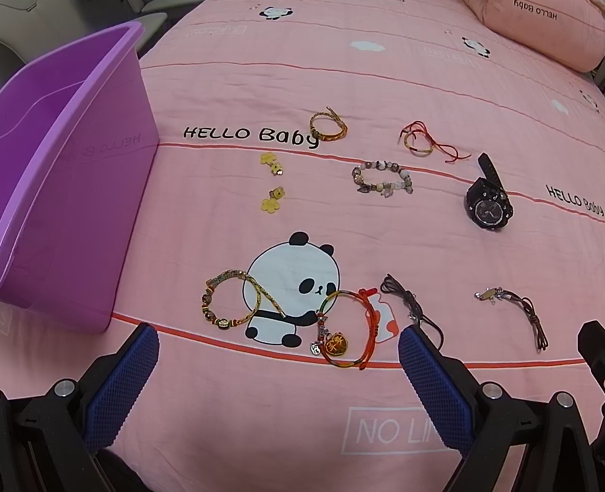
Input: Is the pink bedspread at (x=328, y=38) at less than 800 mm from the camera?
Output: yes
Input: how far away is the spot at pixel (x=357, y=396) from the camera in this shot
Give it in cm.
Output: Roughly 24.4 cm from the viewpoint.
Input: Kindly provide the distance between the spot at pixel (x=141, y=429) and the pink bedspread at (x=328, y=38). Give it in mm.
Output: Somewhere around 770 mm.
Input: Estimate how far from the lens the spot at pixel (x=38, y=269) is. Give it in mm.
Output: Approximately 152 mm.
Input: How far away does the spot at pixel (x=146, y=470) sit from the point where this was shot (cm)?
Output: 20.1 cm from the camera.
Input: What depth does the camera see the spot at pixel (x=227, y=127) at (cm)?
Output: I'd say 40.2 cm.
